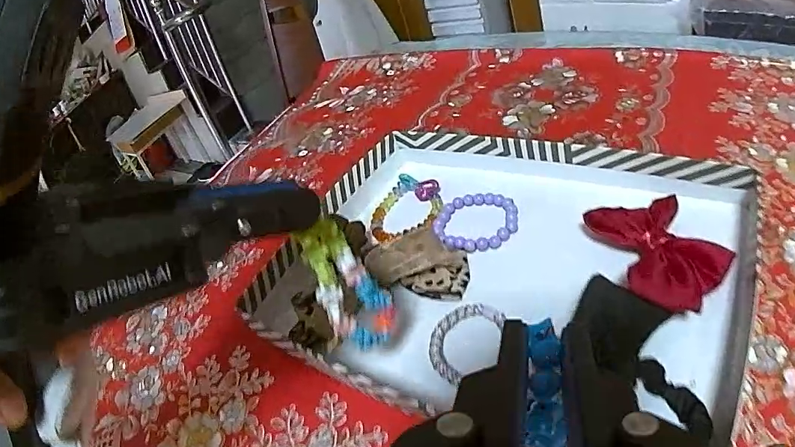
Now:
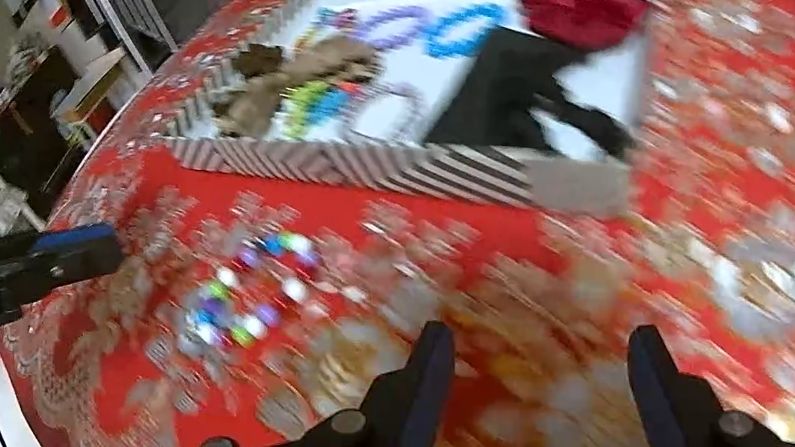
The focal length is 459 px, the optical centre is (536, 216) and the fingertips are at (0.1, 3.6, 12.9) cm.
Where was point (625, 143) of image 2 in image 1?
[710, 437]
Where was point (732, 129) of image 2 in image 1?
out of view
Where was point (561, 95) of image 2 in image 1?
[654, 368]
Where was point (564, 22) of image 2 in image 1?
[659, 275]
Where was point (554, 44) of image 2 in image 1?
[650, 306]
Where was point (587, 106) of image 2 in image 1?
[678, 384]
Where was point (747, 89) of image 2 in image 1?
out of view
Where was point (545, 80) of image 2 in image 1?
[640, 347]
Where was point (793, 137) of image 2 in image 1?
out of view
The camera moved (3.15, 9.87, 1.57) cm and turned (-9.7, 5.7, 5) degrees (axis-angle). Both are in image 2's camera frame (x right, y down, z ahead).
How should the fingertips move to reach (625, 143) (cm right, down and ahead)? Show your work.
Match in image 1: (710, 437)
Lens distortion: too large to triangulate
Depth by eye ~ 20.4 cm
Right of the camera = (x - centre x) * depth / focal length = (625 - 536) * 20.4 / 459 = 4.0 cm
Down from the camera = (y - centre y) * depth / focal length = (143 - 216) * 20.4 / 459 = -3.2 cm
From the fingertips = (right, down, depth) - fingertips = (4.0, -3.2, 20.4) - (0.1, 3.6, 12.9) = (3.9, -6.8, 7.5) cm
Is that point where the fingertips would close? no
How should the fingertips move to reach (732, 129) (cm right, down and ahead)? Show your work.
Match in image 1: out of view, so can't triangulate
Depth by eye ~ 21.9 cm
Right of the camera ~ 10.1 cm
Down from the camera ~ -4.5 cm
From the fingertips = (right, down, depth) - fingertips = (10.1, -4.5, 21.9) - (0.1, 3.6, 12.9) = (10.0, -8.1, 9.0) cm
Is that point where the fingertips would close? no
